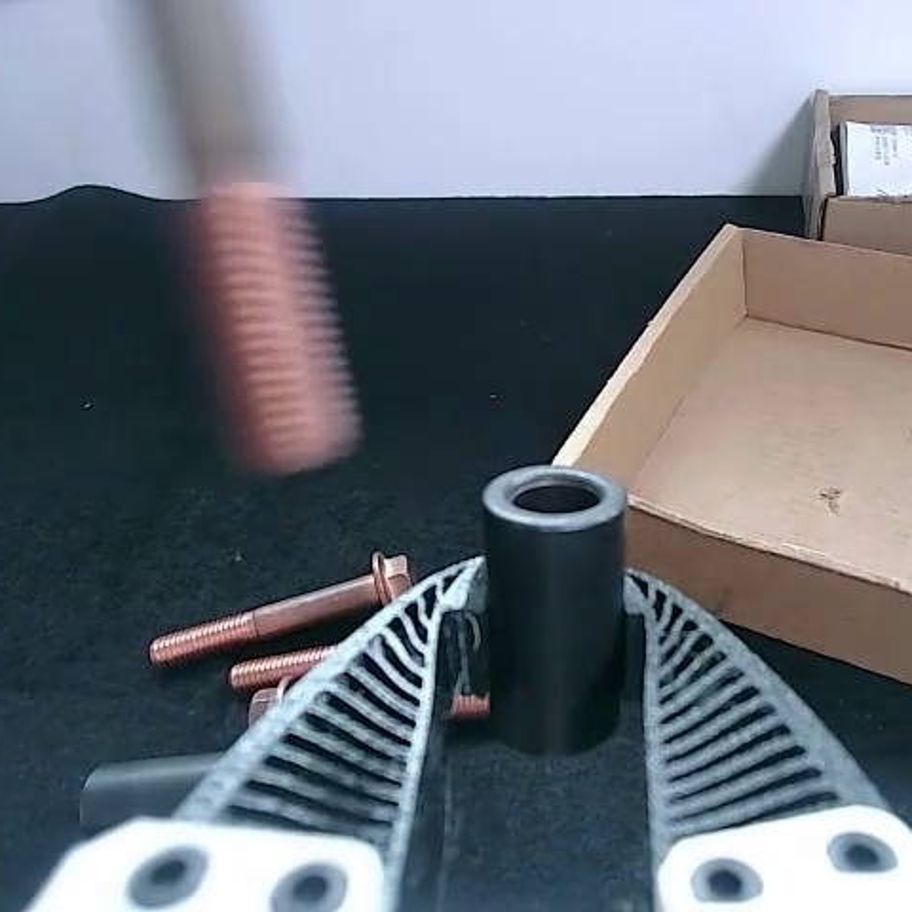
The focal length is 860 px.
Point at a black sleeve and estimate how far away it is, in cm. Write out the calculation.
Pixel: (555, 626)
Edges: (554, 468), (554, 753)
Apparent size = 753 - 468 = 285 px
Actual size: about 4.0 cm
Distance = focal length * actual size / apparent size = 860 * 4.0 / 285 = 12.1 cm
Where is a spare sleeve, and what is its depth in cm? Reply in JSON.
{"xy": [145, 783], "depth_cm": 20.8}
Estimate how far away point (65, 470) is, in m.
0.322
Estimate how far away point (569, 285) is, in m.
0.394
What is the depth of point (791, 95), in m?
0.410
